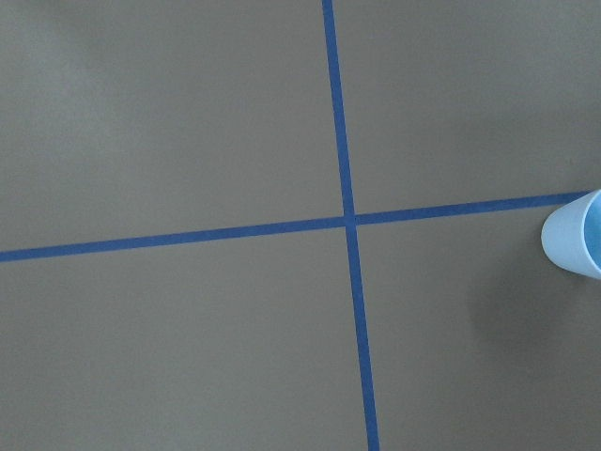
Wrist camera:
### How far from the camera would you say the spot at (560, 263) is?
around 0.373 m

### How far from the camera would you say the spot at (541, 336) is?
around 0.390 m

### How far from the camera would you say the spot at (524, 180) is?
around 0.401 m

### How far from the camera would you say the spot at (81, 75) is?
around 0.435 m

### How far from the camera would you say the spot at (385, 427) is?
around 0.392 m

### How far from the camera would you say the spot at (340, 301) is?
around 0.403 m

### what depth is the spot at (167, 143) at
around 0.424 m

